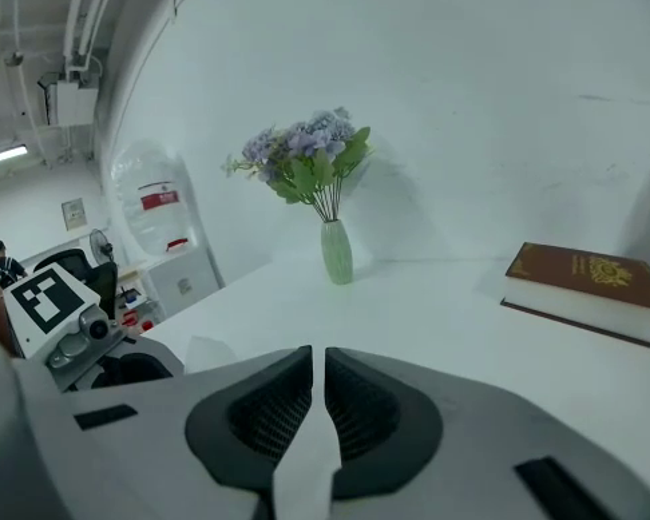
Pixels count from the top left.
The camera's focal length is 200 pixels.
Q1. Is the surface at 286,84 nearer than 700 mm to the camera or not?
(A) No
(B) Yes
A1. (B)

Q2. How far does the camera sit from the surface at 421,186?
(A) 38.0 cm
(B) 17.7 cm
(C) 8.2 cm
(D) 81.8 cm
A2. (A)

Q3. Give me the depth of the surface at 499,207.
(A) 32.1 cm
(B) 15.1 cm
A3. (A)

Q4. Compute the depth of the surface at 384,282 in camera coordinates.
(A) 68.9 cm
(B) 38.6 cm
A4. (B)

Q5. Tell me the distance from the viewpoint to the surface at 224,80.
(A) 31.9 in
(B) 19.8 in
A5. (B)

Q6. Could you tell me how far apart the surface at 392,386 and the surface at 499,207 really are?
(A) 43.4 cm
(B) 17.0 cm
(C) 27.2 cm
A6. (A)

